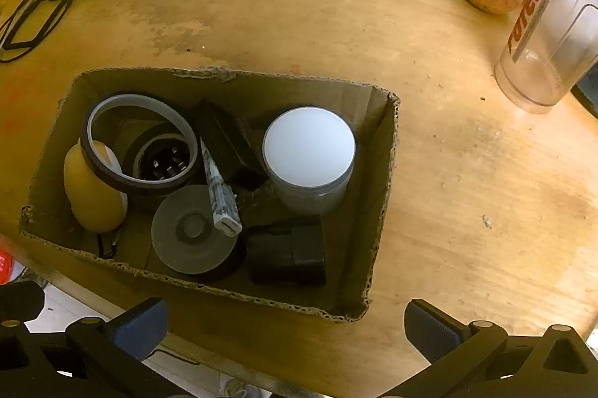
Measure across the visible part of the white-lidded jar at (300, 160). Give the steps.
True span ≈ 5.0 cm
Edges: (264, 160), (353, 160)
Span in pixels = 353 - 264 = 89 px
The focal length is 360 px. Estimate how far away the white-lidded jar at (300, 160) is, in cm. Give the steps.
Distance = focal length × true span / span in pixels = 360 × 5.0 / 89 = 20.2 cm
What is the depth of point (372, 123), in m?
0.235
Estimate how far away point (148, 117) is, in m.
0.289
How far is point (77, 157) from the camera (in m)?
0.207
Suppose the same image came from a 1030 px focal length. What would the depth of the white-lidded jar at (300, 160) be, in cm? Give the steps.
Distance = focal length × true span / span in pixels = 1030 × 5.0 / 89 = 57.9 cm
